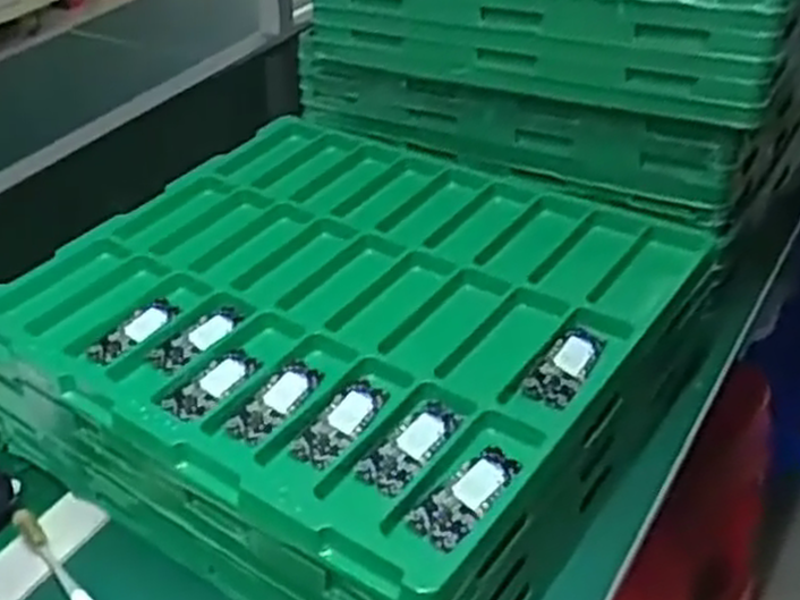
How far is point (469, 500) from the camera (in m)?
0.46
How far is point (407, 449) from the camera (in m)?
0.49
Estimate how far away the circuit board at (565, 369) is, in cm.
53.3
